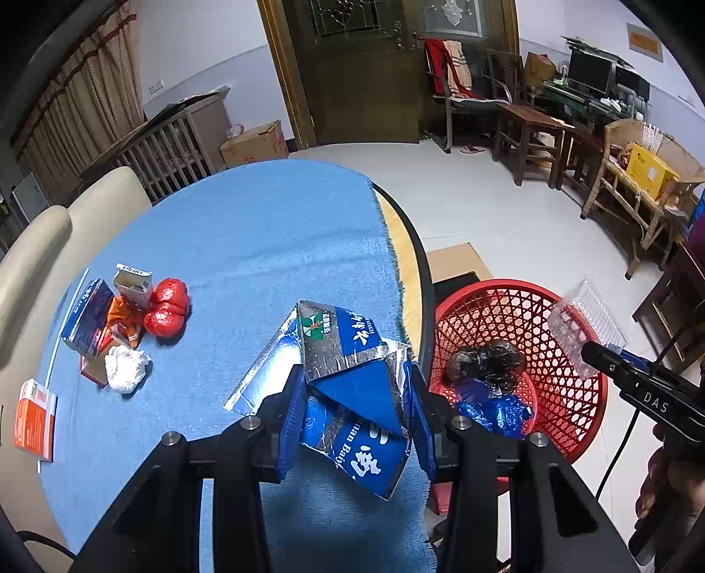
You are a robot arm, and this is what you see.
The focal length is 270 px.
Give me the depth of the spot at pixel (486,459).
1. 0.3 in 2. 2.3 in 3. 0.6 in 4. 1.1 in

2

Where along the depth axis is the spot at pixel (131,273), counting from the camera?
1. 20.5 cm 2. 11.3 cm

1

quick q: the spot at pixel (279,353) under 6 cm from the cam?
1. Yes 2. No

2

